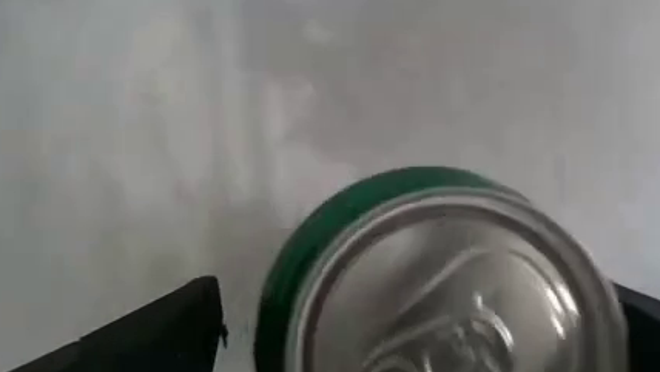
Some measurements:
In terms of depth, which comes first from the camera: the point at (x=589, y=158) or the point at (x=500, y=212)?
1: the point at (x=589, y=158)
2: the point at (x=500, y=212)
2
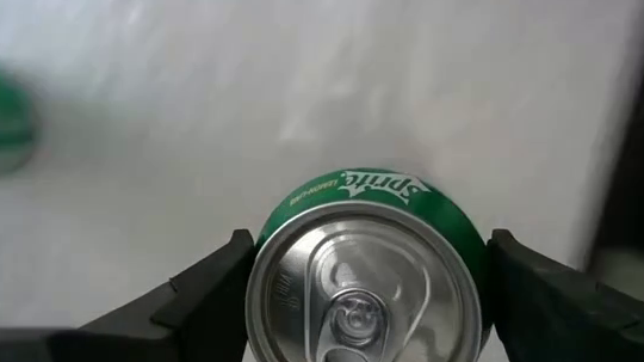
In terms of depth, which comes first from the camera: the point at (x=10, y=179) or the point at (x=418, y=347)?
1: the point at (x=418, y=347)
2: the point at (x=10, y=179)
1
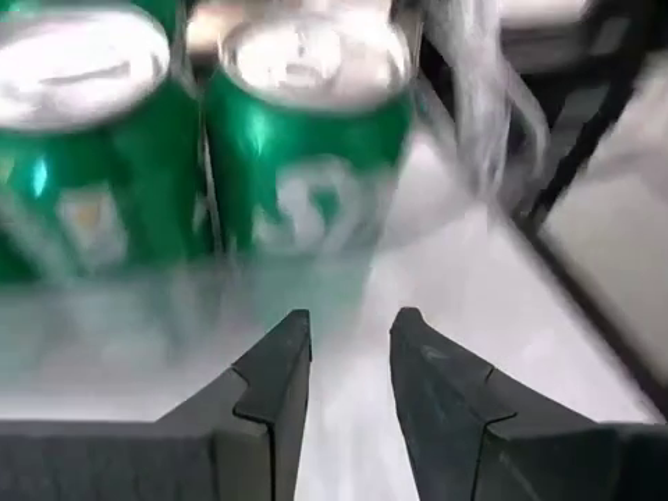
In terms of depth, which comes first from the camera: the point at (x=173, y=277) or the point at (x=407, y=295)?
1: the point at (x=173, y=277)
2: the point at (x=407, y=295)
1
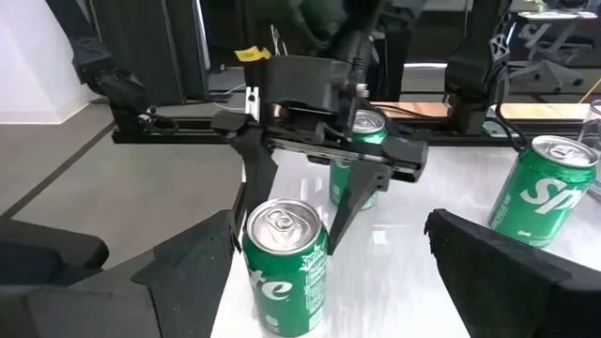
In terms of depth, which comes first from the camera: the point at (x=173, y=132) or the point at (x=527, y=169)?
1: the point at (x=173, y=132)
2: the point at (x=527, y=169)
2
